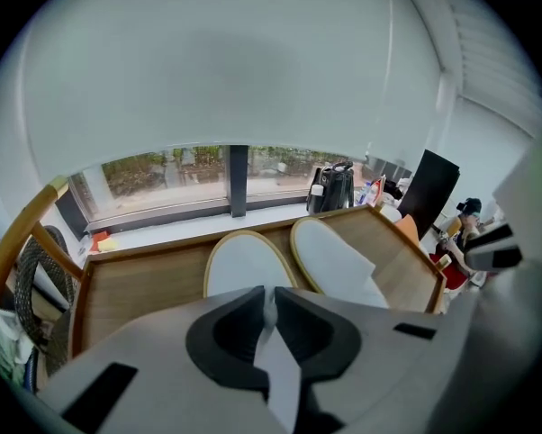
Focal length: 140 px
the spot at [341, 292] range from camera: 15.3 cm
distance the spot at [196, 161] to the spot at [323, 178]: 68.7 cm
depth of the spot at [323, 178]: 70.0 cm
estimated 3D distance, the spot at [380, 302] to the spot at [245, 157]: 60.1 cm
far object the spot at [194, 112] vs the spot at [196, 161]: the spot at [196, 161]
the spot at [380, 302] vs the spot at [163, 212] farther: the spot at [163, 212]
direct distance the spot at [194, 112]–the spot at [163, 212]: 51.1 cm
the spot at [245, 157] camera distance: 53.7 cm
